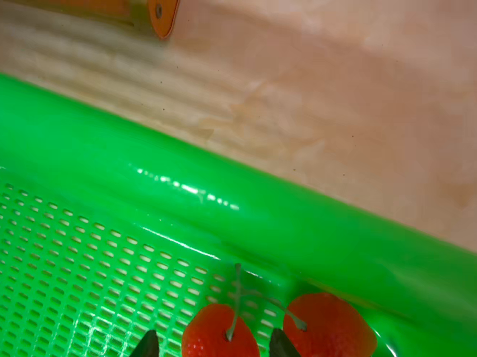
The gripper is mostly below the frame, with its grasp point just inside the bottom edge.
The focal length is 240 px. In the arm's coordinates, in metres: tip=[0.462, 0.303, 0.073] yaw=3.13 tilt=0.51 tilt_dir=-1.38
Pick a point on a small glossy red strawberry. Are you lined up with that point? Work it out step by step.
Small glossy red strawberry: pixel (335, 345)
Spot straight below the gripper: (216, 320)
Gap right in the picture ≈ 0.055 m
Gap up in the picture ≈ -0.005 m
Picture right, in the arm's axes = (cos(yaw), sin(yaw)) = (cos(3.13), sin(3.13)) = (-1.000, 0.012)
Picture up, in the arm's axes = (-sin(yaw), cos(yaw)) = (-0.012, -1.000)
Move = gap right * picture right + gap up * picture up = 0.055 * (-1.000, 0.012) + (-0.005) * (-0.012, -1.000) = (-0.055, 0.006) m
Goal = tip + move = (0.462, 0.303) + (-0.055, 0.006) = (0.407, 0.309) m
Distance to move = sqrt((-0.055)^2 + 0.006^2) = 0.055 m
Lined up (within 0.02 m)? 0.055 >= 0.02, so no
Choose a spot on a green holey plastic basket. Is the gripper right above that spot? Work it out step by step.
Green holey plastic basket: pixel (57, 231)
Spot straight below the gripper: (216, 320)
Gap right in the picture ≈ -0.108 m
Gap up in the picture ≈ 0.039 m
Picture right, in the arm's axes = (cos(yaw), sin(yaw)) = (cos(3.13), sin(3.13)) = (-1.000, 0.012)
Picture up, in the arm's axes = (-sin(yaw), cos(yaw)) = (-0.012, -1.000)
Move = gap right * picture right + gap up * picture up = -0.108 * (-1.000, 0.012) + 0.039 * (-0.012, -1.000) = (0.108, -0.040) m
Goal = tip + move = (0.462, 0.303) + (0.108, -0.040) = (0.570, 0.263) m
Distance to move = sqrt(0.108^2 + (-0.040)^2) = 0.115 m
Lined up (within 0.02 m)? 0.115 >= 0.02, so no
